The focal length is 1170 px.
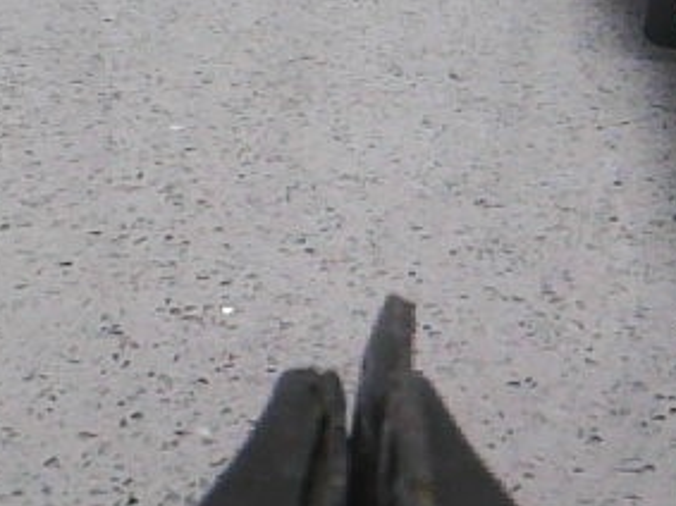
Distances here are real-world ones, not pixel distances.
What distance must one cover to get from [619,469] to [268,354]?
7.1 centimetres

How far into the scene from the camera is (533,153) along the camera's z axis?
0.32 m

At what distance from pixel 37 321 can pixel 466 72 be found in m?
0.17

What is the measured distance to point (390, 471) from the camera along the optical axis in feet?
0.33

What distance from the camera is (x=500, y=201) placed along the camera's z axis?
294mm

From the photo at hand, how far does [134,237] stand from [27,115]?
2.75 inches

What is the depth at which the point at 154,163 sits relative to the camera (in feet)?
0.98

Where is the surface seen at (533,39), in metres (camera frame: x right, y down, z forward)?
(0.066, -0.072, 0.389)

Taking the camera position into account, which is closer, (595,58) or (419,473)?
(419,473)

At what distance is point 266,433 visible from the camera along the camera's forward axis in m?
0.11

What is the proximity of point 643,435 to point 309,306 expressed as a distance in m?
0.07

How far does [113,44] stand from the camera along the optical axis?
364 millimetres

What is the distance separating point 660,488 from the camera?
8.26 inches

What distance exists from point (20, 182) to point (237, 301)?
7.2 cm

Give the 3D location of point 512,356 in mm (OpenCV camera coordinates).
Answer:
(36, 21, 240)

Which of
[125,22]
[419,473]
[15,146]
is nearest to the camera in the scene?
[419,473]

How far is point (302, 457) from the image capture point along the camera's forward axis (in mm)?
100

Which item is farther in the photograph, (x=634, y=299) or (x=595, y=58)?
(x=595, y=58)

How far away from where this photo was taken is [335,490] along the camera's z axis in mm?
104

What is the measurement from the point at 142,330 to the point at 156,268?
0.02m

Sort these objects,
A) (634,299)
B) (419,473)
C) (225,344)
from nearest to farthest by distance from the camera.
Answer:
(419,473) < (225,344) < (634,299)

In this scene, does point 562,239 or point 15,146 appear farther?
point 15,146

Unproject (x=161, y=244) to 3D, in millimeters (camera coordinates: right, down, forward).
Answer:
(-40, -2, 268)
